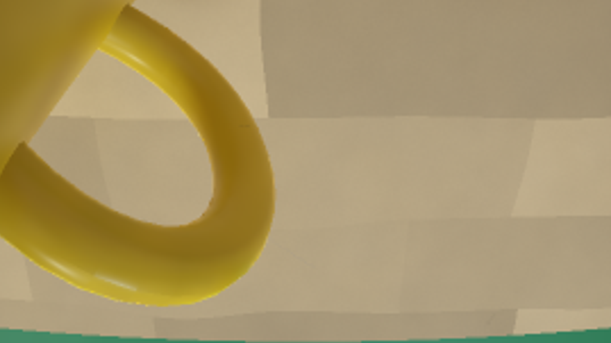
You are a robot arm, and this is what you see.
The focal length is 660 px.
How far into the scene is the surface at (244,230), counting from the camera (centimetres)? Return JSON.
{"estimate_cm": 8.7}
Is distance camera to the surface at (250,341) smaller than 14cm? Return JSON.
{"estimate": false}
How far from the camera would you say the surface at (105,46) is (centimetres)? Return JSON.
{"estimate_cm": 11.3}
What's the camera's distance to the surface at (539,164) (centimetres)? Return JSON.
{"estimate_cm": 16.0}
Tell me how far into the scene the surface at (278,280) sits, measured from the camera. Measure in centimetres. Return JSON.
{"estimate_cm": 17.7}
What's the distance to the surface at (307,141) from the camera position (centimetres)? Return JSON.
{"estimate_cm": 15.5}
